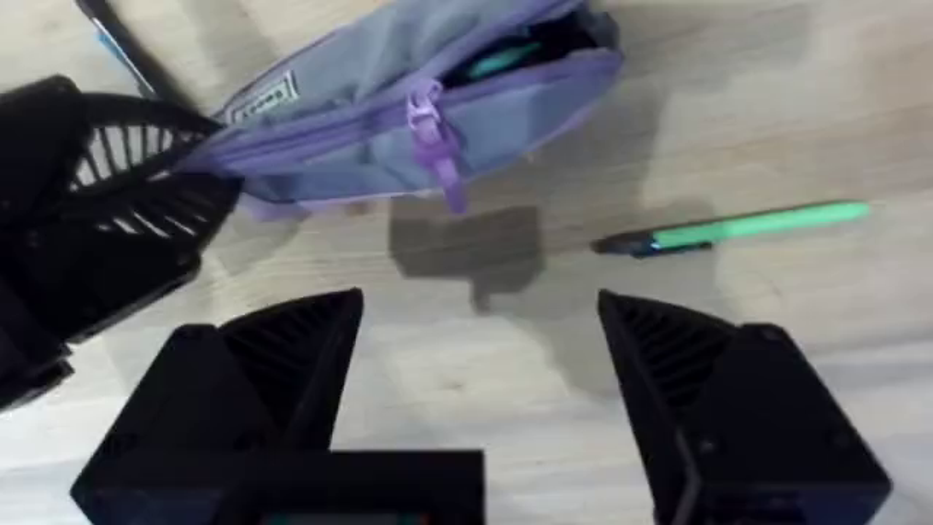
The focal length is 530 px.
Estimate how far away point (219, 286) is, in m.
0.348
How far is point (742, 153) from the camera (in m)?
0.293
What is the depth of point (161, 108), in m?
0.223
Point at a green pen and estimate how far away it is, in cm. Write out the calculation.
Location: (744, 226)
Opposite edges: (596, 250), (868, 209)
Span in the image = √((868 − 596)² + (250 − 209)²) = 275 px
Real span ≈ 14.7 cm
Distance = focal length × real span / span in the image = 530 × 14.7 / 275 = 28.3 cm
